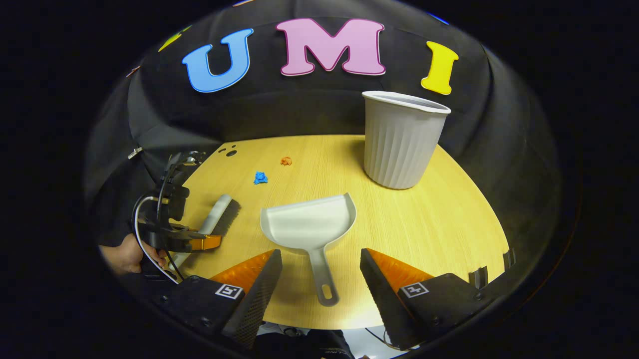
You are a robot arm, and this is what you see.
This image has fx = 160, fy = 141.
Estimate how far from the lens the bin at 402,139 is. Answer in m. I'd estimate 0.273 m.
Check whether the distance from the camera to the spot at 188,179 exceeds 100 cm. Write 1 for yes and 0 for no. 0
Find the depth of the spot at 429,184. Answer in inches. About 14.6 in.
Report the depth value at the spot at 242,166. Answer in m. That's 0.525 m.
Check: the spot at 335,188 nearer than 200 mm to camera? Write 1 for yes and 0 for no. 0
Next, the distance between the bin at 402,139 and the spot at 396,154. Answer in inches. About 1.6 in.
